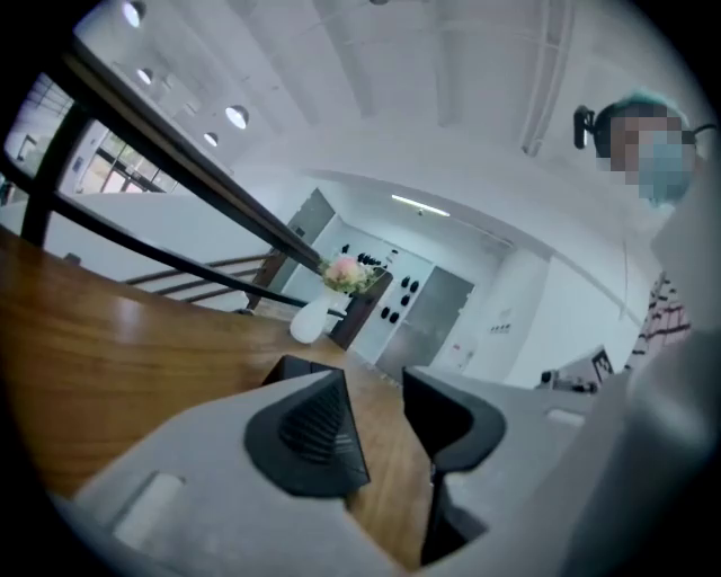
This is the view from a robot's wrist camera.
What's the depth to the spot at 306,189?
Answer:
3.15 metres
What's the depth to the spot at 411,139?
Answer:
1.90 metres
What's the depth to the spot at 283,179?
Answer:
2.93 metres
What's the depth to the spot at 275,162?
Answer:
2.93 metres
